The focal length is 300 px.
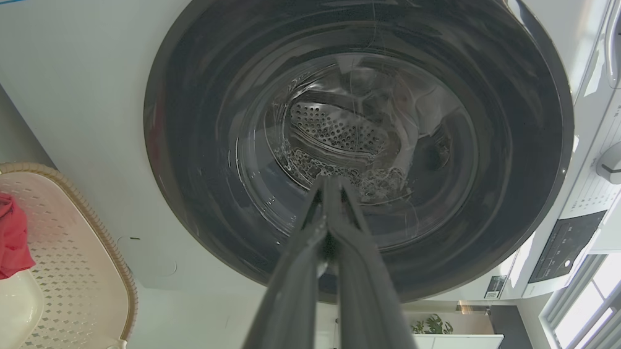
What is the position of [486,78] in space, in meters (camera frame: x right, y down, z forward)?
(0.170, -0.093, 0.281)

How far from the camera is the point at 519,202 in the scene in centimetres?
33.8

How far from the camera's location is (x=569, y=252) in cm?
41.8

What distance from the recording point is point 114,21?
31.4 cm

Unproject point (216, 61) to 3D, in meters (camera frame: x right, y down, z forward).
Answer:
(-0.093, -0.112, 0.305)

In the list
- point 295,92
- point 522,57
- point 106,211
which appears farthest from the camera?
point 106,211

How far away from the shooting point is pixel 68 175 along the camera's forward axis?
0.463 m

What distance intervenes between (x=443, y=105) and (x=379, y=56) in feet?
0.298

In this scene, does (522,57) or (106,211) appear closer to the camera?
(522,57)

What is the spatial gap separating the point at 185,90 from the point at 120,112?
11.6 centimetres

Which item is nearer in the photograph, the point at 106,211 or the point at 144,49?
the point at 144,49

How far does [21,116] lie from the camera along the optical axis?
17.01 inches

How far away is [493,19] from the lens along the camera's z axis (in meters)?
0.246

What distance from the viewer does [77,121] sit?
0.399 m

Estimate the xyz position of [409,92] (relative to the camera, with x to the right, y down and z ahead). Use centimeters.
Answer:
(11.2, -9.3, 33.8)

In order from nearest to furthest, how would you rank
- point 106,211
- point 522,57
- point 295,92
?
point 522,57 → point 295,92 → point 106,211

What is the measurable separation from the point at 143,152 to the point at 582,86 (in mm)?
521

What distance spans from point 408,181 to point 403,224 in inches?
2.72

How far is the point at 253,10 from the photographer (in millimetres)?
271

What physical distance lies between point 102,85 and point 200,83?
136 millimetres

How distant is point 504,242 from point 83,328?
0.602 meters

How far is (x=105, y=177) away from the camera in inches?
17.88

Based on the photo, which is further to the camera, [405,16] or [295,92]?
[295,92]
